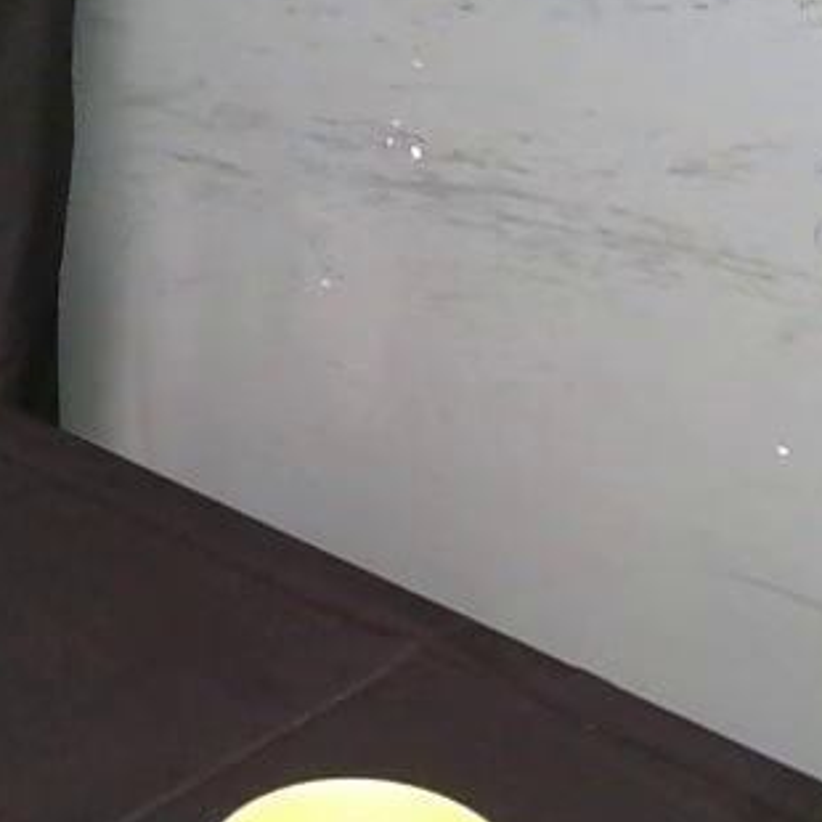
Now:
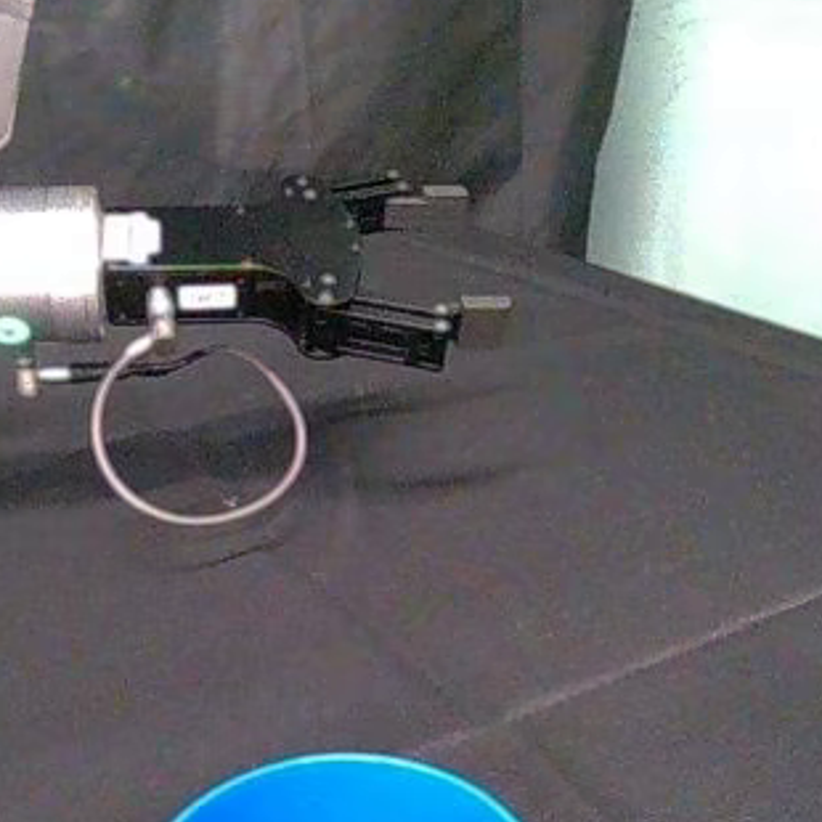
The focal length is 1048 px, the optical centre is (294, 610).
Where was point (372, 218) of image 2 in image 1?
out of view
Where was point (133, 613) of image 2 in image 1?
out of view
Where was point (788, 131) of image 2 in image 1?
[223, 287]
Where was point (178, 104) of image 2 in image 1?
out of view
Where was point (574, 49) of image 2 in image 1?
[15, 199]
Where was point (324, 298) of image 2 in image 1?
out of view
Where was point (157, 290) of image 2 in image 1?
out of view
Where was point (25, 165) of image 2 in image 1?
out of view
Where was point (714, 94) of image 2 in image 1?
[160, 246]
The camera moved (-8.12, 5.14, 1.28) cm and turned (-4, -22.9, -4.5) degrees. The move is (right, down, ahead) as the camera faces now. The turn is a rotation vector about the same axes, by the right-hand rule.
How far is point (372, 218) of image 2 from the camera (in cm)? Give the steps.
In image 1: out of view, so can't triangulate
Depth ≈ 42.9 cm
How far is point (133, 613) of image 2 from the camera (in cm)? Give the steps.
In image 1: out of view, so can't triangulate
Depth ≈ 38.8 cm
